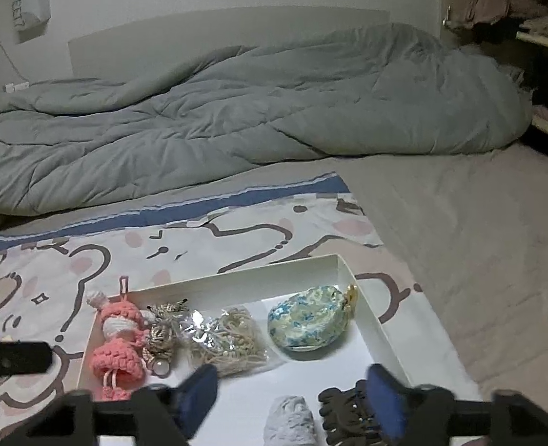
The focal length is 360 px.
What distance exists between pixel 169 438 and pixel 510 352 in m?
0.438

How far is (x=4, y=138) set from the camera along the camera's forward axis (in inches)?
31.14

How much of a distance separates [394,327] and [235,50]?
1.009 m

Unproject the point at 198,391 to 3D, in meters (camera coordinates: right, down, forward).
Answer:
(-0.026, 0.054, 0.108)

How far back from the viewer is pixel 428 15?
3.921ft

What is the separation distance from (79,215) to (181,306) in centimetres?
48.4

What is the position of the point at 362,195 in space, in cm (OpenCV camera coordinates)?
(16.9, -5.5, 68.6)

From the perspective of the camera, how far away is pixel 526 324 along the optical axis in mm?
385

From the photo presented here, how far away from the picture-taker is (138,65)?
112.9 cm

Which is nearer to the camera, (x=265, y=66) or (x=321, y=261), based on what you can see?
(x=321, y=261)

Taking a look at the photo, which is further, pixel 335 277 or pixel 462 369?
pixel 335 277

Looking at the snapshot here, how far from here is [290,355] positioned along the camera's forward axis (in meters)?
0.373

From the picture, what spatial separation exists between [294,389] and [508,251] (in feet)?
1.406

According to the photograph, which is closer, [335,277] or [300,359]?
[300,359]

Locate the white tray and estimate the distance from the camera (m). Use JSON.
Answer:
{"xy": [340, 377], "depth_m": 0.343}

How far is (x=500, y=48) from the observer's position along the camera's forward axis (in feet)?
3.235

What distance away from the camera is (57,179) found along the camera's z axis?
0.749 meters

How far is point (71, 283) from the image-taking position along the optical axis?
517 mm
